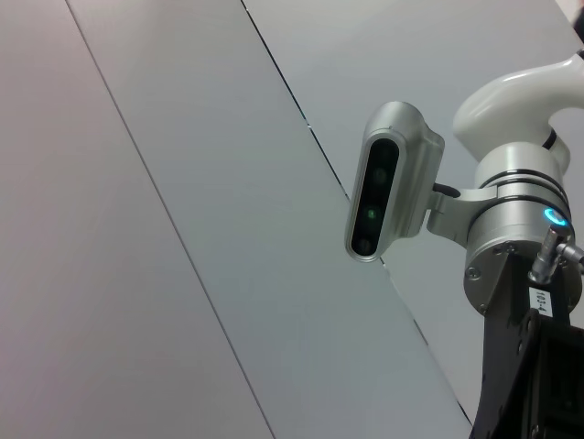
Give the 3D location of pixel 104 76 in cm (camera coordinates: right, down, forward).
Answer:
(-21.6, -16.5, 64.6)

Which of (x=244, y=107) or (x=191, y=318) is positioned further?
(x=244, y=107)

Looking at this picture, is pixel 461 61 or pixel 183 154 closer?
pixel 183 154

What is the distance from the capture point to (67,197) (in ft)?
1.74

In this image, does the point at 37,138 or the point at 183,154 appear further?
the point at 183,154

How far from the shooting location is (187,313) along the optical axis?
57.0cm

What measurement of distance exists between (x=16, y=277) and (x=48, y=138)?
155mm

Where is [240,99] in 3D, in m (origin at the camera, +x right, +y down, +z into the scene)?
(-0.078, -0.182, 0.844)

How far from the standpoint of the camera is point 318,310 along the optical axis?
2.421 feet

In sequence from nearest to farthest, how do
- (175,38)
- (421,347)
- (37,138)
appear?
(37,138) → (175,38) → (421,347)

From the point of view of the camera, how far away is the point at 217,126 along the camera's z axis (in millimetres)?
770

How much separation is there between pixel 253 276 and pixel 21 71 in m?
0.33

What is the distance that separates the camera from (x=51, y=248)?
492 millimetres

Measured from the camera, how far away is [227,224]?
68.5 cm

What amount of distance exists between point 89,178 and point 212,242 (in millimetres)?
158

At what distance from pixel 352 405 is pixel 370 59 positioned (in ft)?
1.74

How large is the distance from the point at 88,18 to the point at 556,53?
0.62 m

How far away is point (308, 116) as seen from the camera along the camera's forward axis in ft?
3.15

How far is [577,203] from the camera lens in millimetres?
804

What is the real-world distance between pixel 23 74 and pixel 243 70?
0.40 metres

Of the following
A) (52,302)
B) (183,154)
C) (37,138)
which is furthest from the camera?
(183,154)

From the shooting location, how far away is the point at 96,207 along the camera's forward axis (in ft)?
1.80

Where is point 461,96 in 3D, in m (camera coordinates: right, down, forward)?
(0.255, -0.184, 0.847)
